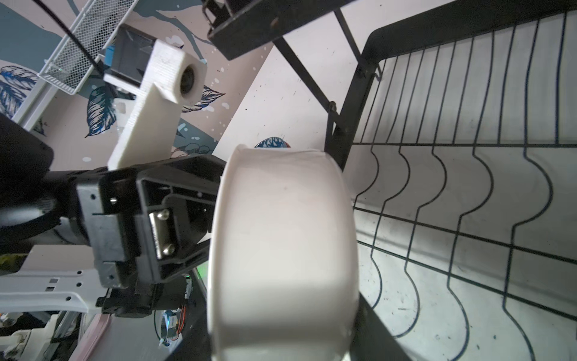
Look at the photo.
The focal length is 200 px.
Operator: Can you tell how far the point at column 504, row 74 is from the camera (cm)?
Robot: 22.1 cm.
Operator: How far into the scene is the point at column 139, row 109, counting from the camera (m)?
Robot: 0.136 m.
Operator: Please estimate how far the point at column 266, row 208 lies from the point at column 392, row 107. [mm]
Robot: 294 mm.
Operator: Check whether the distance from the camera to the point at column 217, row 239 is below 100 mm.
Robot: Yes.
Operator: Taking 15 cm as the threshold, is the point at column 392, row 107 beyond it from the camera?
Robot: Yes.
